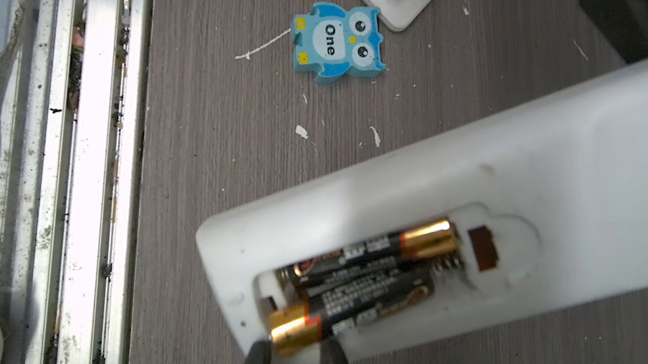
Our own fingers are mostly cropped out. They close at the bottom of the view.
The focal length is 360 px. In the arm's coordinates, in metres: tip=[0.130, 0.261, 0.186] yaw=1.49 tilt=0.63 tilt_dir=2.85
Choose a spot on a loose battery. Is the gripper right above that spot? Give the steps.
Loose battery: at (353, 299)
Where the gripper would land: (293, 356)
Gap right in the image ≈ 0.014 m
Gap up in the image ≈ 0.014 m
Image right, in the arm's axes = (cos(yaw), sin(yaw)) = (cos(1.49), sin(1.49)) = (0.081, 0.997)
Image up, in the arm's axes = (-sin(yaw), cos(yaw)) = (-0.997, 0.081)
Move = gap right × image right + gap up × image up = 0.014 × (0.081, 0.997) + 0.014 × (-0.997, 0.081) = (-0.013, 0.015) m
New position = tip + move = (0.130, 0.261) + (-0.013, 0.015) = (0.117, 0.276) m
Distance to move = √((-0.013)² + 0.015²) = 0.01985 m
Lined up (within 0.02 m)? 0.01985 < 0.02, so yes
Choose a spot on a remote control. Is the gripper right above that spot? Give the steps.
Remote control: at (562, 182)
Where the gripper would land: (293, 356)
Gap right in the image ≈ 0.056 m
Gap up in the image ≈ 0.041 m
Image right, in the arm's axes = (cos(yaw), sin(yaw)) = (cos(1.49), sin(1.49)) = (0.081, 0.997)
Image up, in the arm's axes = (-sin(yaw), cos(yaw)) = (-0.997, 0.081)
Move = gap right × image right + gap up × image up = 0.056 × (0.081, 0.997) + 0.041 × (-0.997, 0.081) = (-0.036, 0.059) m
New position = tip + move = (0.130, 0.261) + (-0.036, 0.059) = (0.094, 0.320) m
Distance to move = √((-0.036)² + 0.059²) = 0.069 m
Lined up (within 0.02 m)? 0.069 ≥ 0.02, so no
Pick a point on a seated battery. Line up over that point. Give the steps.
Seated battery: at (387, 245)
Where the gripper would land: (293, 356)
Gap right in the image ≈ 0.021 m
Gap up in the image ≈ 0.028 m
Image right, in the arm's axes = (cos(yaw), sin(yaw)) = (cos(1.49), sin(1.49)) = (0.081, 0.997)
Image up, in the arm's axes = (-sin(yaw), cos(yaw)) = (-0.997, 0.081)
Move = gap right × image right + gap up × image up = 0.021 × (0.081, 0.997) + 0.028 × (-0.997, 0.081) = (-0.026, 0.023) m
New position = tip + move = (0.130, 0.261) + (-0.026, 0.023) = (0.104, 0.284) m
Distance to move = √((-0.026)² + 0.023²) = 0.035 m
Lined up to begin with (within 0.02 m)? 0.035 ≥ 0.02, so no
